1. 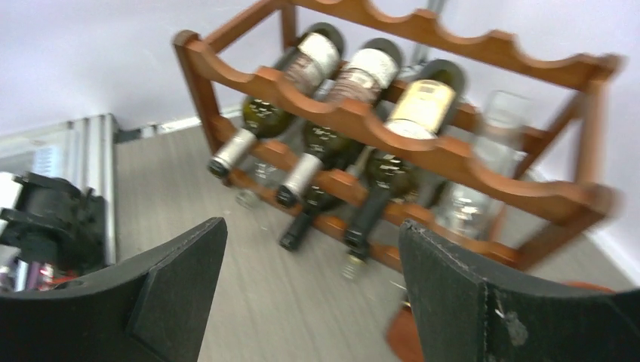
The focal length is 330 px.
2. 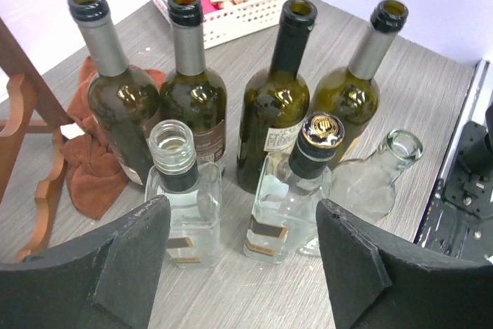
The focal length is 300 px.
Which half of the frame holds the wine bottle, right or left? Left.
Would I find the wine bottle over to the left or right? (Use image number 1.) Right.
